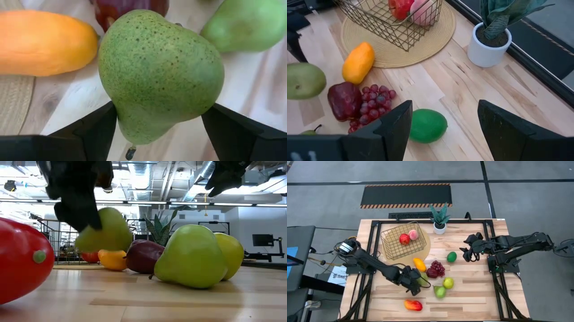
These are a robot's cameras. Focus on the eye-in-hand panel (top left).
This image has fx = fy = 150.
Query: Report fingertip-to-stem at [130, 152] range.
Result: 8.4 cm
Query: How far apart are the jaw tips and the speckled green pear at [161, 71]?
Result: 5.1 cm
